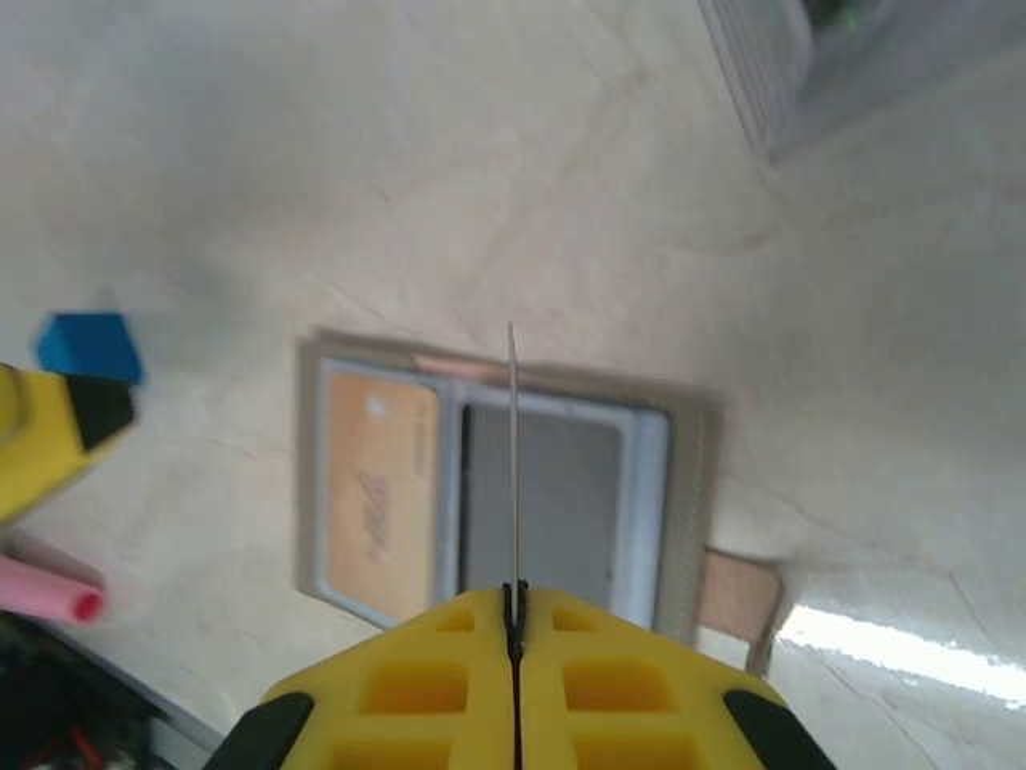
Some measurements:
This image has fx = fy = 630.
**What is the longest dimension of the tan card @ (382, 417)? Roughly is fine.**
9 cm.

**How distant is the tan card @ (382, 417) from the blue block @ (80, 344)? Roughly is fine.**
19 cm.

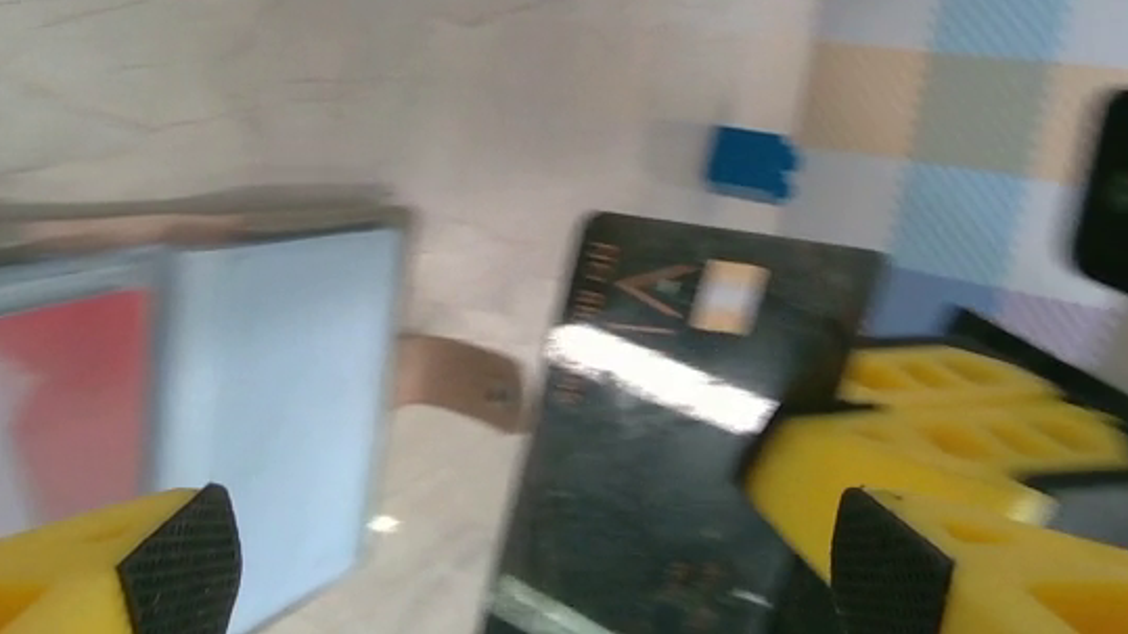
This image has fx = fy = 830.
**How distant is the black card @ (639, 580) from the small blue block @ (752, 162)? Roughly is fine.**
34 cm.

